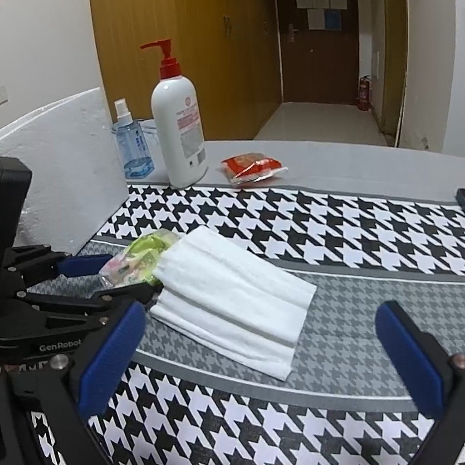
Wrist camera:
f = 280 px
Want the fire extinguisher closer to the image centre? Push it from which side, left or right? Right.
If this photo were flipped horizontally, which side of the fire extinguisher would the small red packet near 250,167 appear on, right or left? Right.
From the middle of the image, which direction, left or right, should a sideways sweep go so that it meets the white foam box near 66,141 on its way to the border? Left.
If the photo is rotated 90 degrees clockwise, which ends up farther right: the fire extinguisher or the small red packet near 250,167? The fire extinguisher.
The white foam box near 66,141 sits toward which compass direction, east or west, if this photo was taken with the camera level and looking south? East.
